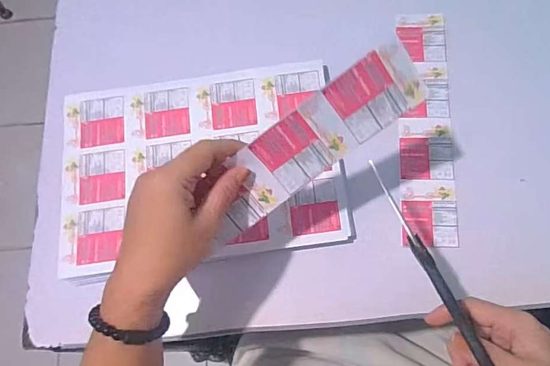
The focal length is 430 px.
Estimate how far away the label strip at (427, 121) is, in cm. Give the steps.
Edges: (422, 15), (431, 247)
Actual span ≈ 26.2 cm
Apparent span = √((431 - 422)² + (247 - 15)²) = 232 px
Distance = focal length · actual span / apparent span = 430 · 26.2 / 232 = 48.6 cm
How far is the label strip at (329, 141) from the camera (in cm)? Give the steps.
Edges: (218, 238), (420, 86)
Actual span ≈ 20.5 cm
Apparent span = √((420 - 218)² + (238 - 86)²) = 253 px
Distance = focal length · actual span / apparent span = 430 · 20.5 / 253 = 34.8 cm
